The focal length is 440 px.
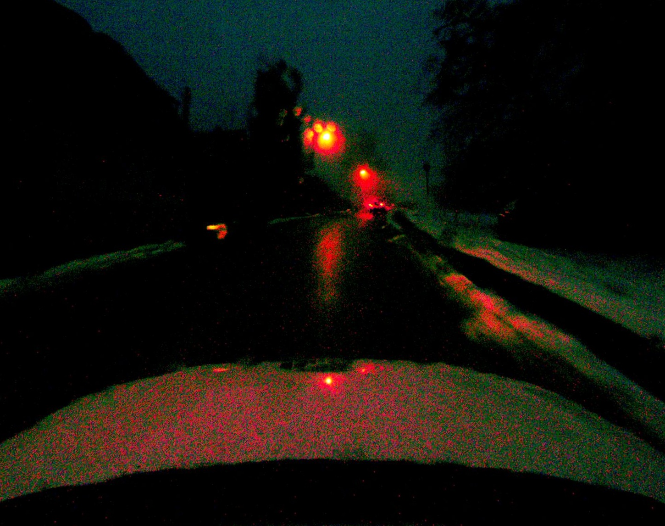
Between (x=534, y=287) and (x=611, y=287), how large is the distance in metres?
1.03

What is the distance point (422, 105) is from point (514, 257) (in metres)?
5.84

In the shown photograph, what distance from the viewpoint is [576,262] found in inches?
311

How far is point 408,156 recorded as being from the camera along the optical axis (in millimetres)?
16885

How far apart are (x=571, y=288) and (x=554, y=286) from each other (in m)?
0.40

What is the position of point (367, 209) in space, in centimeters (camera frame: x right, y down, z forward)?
(361, -573, 4690)

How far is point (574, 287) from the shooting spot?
616 cm

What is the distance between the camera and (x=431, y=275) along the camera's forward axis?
7.89m

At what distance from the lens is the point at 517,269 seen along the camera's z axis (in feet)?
25.6

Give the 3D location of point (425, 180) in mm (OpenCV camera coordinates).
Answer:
(3546, -3169, 16925)

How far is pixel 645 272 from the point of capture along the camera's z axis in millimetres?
7108

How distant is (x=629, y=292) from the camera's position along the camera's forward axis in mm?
5783

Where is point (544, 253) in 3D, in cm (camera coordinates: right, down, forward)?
(426, -25, 929)

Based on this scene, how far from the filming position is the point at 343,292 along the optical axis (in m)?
7.19

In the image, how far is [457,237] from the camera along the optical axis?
13.0 metres
